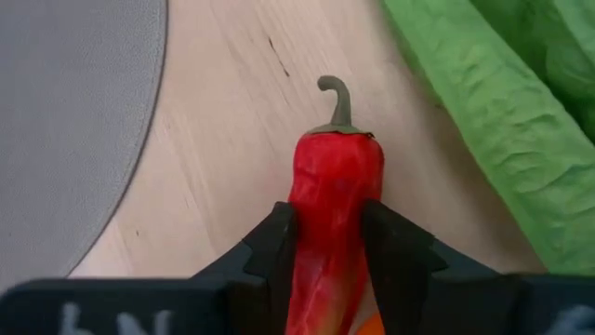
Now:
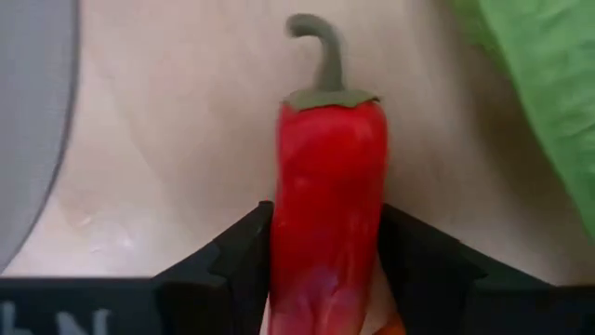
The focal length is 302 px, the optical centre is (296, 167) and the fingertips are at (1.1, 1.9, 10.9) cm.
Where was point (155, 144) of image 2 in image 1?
[199, 179]
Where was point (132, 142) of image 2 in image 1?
[182, 177]
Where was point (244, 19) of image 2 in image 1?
[273, 89]
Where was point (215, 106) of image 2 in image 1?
[247, 151]
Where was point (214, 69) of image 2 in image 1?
[249, 123]
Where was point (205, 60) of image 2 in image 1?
[243, 117]
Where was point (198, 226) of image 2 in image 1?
[222, 240]
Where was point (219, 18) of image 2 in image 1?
[256, 88]
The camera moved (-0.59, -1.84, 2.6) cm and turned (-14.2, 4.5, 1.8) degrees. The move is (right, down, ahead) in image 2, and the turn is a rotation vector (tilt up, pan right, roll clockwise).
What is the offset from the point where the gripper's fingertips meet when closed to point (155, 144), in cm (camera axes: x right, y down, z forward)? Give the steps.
In image 1: (199, 179)
Lens distortion: small
Without the rotation = (199, 179) rotated by (14.2, -4.5, -1.8) degrees = (169, 106)
Parallax in y = 106 - 144 = -38 px
Pixels from centre = 106 - 167 = -61 px
Depth = (focal length * move down - pixels from centre * move ahead) / parallax = (302 * (-1.84) - (-61) * 2.6) / (-38) = (-555.68 - (-158.6)) / (-38) = -397.08 / (-38) = 10.4 cm
Right of the camera = (x - centre x) * depth / focal length = (155 - 296) * 10.4 / 302 = -4.9 cm
Down from the camera = (y - centre y) * depth / focal length = (144 - 167) * 10.4 / 302 = -0.8 cm
Offset = (right, down, depth) - fingertips = (-4.9, -0.8, 10.4) - (1.1, 1.9, 10.9) = (-6.0, -2.7, -0.5) cm
Would closing now pinch that exact spot? no
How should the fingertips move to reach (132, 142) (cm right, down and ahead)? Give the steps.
In image 1: (182, 177)
Lens distortion: small
Without the rotation = (182, 177) rotated by (14.2, -4.5, -1.8) degrees = (150, 104)
Parallax in y = 104 - 142 = -38 px
Pixels from centre = 104 - 167 = -63 px
Depth = (focal length * move down - pixels from centre * move ahead) / parallax = (302 * (-1.84) - (-63) * 2.6) / (-38) = (-555.68 - (-163.8)) / (-38) = -391.88 / (-38) = 10.3 cm
Right of the camera = (x - centre x) * depth / focal length = (132 - 296) * 10.3 / 302 = -5.6 cm
Down from the camera = (y - centre y) * depth / focal length = (142 - 167) * 10.3 / 302 = -0.9 cm
Offset = (right, down, depth) - fingertips = (-5.6, -0.9, 10.3) - (1.1, 1.9, 10.9) = (-6.7, -2.8, -0.6) cm
Would closing now pinch that exact spot? no
